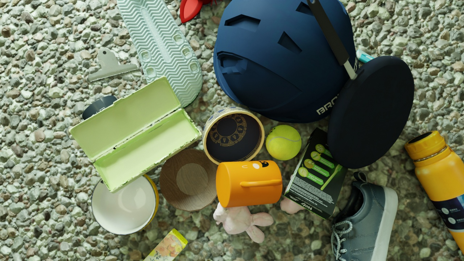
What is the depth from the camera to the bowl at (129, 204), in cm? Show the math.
Edge pixels: (90, 204), (158, 204)
Physical span across the view ≈ 12.5 cm
Apparent span = 158 - 90 = 68 px
Focal length ≈ 330 px
Distance = focal length * physical span / apparent span = 330 * 12.5 / 68 = 60.7 cm
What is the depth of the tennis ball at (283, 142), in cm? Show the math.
Edge pixels: (265, 142), (301, 142)
Physical span across the view ≈ 6.6 cm
Apparent span = 301 - 265 = 36 px
Distance = focal length * physical span / apparent span = 330 * 6.6 / 36 = 60.5 cm
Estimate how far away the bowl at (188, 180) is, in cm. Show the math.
Edge pixels: (188, 149), (188, 211)
Physical span across the view ≈ 11.9 cm
Apparent span = 211 - 149 = 62 px
Distance = focal length * physical span / apparent span = 330 * 11.9 / 62 = 63.3 cm
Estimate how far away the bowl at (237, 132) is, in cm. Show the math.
Edge pixels: (202, 136), (264, 136)
Physical span across the view ≈ 11.5 cm
Apparent span = 264 - 202 = 62 px
Distance = focal length * physical span / apparent span = 330 * 11.5 / 62 = 61.2 cm
